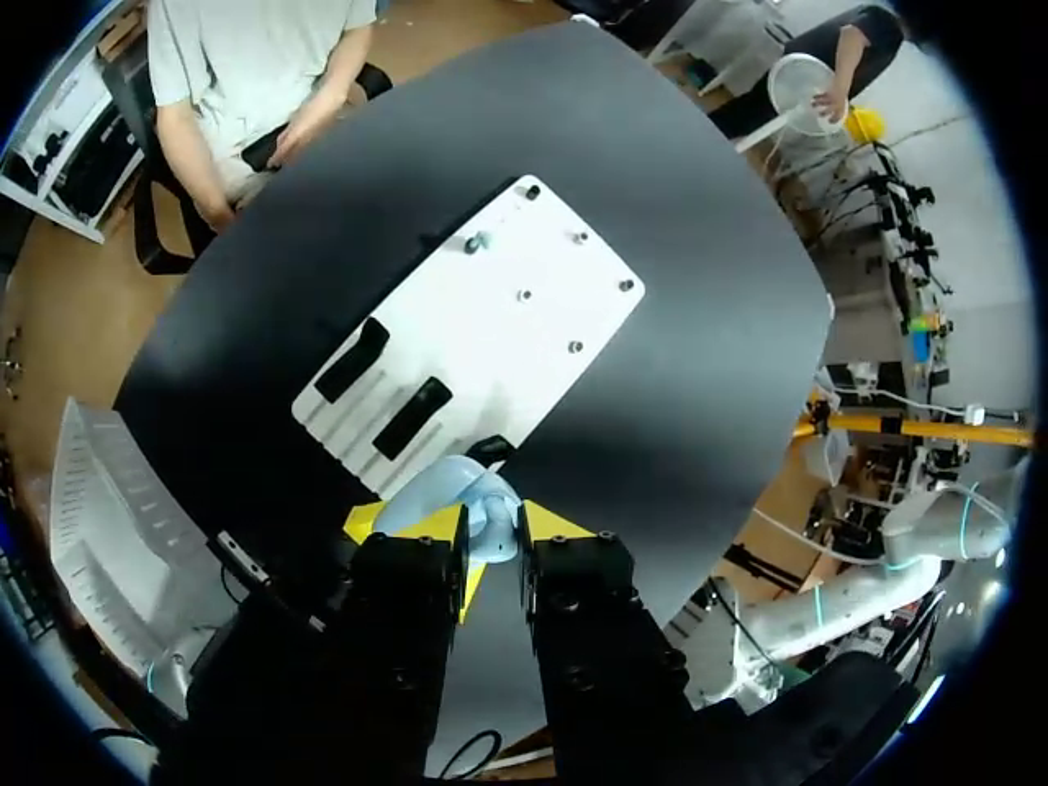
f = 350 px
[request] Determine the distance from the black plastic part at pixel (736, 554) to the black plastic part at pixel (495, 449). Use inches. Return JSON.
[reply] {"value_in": 36.3}
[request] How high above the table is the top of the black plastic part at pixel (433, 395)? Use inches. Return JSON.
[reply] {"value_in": 1.7}
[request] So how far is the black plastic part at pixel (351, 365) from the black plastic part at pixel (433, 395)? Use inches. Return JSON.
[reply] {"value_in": 2.5}
